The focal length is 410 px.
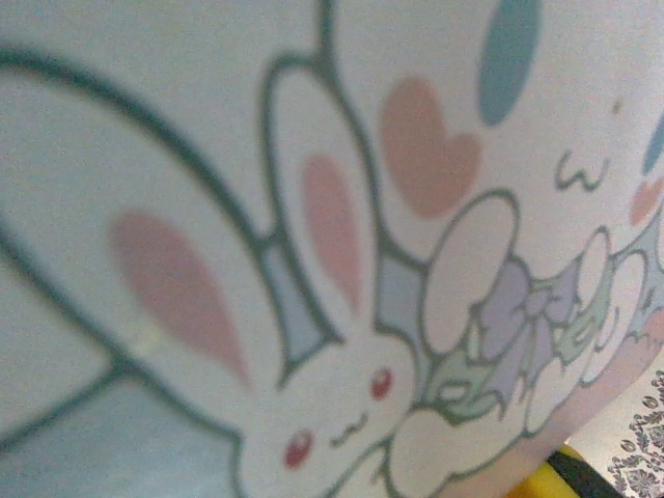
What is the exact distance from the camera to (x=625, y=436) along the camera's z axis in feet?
1.615

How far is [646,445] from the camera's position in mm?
478

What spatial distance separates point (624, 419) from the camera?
0.496 m
